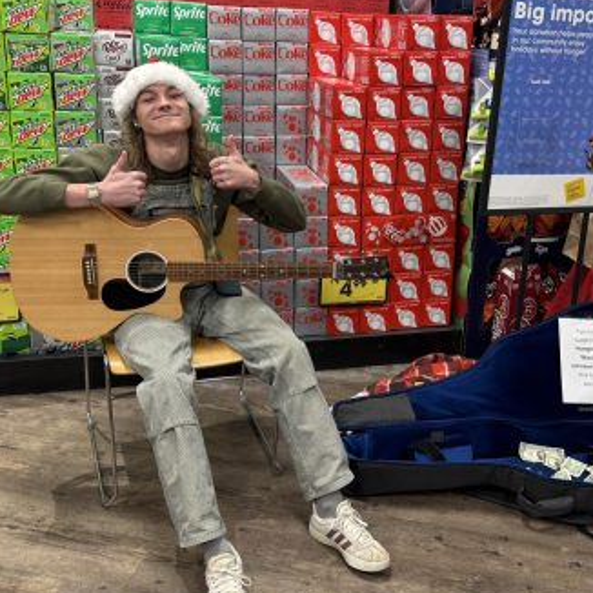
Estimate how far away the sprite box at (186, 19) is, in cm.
311.7
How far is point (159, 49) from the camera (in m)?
3.03
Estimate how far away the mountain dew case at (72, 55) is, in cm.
287.3
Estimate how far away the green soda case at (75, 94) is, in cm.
291.2
